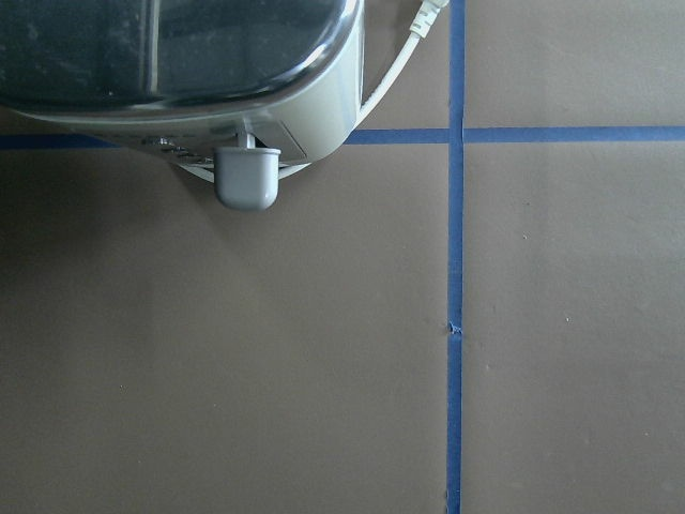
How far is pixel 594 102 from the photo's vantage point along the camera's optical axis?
335 mm

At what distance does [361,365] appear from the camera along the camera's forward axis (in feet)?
1.152

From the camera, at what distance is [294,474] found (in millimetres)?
357

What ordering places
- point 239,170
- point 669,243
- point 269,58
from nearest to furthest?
point 269,58 < point 239,170 < point 669,243

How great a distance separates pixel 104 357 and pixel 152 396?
45 mm

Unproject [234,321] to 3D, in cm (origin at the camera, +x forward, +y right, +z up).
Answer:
(35.2, -7.6, -4.4)

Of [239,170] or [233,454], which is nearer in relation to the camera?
[239,170]

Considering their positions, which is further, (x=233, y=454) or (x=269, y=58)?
(x=233, y=454)

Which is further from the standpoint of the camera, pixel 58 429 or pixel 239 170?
pixel 58 429

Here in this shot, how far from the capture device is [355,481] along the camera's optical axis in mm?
356

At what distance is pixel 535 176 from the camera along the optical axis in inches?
13.37

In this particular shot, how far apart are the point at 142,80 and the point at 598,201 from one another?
299mm

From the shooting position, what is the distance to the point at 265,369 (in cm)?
35.3

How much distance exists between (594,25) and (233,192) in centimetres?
27.8

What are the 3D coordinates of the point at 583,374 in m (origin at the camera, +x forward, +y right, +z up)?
(0.347, 0.168, -0.080)

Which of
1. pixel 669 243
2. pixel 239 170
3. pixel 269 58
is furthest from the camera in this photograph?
pixel 669 243

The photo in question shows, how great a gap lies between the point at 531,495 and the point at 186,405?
25.3 centimetres

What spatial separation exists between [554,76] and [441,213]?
0.119 metres

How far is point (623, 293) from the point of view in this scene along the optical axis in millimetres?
342

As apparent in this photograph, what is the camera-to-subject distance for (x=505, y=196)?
1.119 ft

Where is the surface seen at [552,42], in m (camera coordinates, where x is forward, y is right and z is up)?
(0.334, 0.141, 0.146)

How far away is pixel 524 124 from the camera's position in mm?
338

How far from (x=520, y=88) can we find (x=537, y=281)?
0.432 feet
